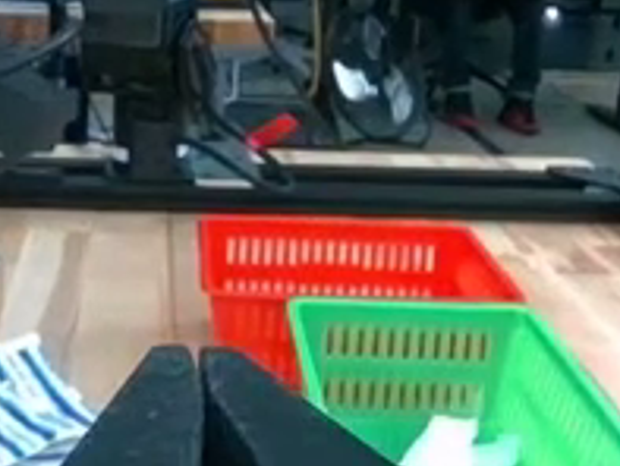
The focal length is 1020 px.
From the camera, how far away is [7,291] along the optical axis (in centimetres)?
59.8

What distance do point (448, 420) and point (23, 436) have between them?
7.30 inches

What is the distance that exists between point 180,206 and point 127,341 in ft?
0.75

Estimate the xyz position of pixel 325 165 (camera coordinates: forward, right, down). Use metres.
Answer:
(0.848, 0.009, -0.055)

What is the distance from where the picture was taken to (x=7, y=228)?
2.296ft

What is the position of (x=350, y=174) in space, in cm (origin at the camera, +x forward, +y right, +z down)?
(84.5, 2.8, -4.7)

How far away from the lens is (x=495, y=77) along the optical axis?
14.768 feet

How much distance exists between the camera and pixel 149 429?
8.4cm

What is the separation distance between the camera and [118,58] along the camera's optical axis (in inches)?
27.50

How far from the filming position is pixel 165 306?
596 mm

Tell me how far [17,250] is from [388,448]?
304 mm

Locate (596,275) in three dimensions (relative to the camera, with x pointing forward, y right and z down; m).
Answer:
(0.713, 0.181, 0.028)

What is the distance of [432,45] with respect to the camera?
172.96 inches

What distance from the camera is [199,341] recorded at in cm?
55.9

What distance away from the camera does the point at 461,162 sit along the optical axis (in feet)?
2.95

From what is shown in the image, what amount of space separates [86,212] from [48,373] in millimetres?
273
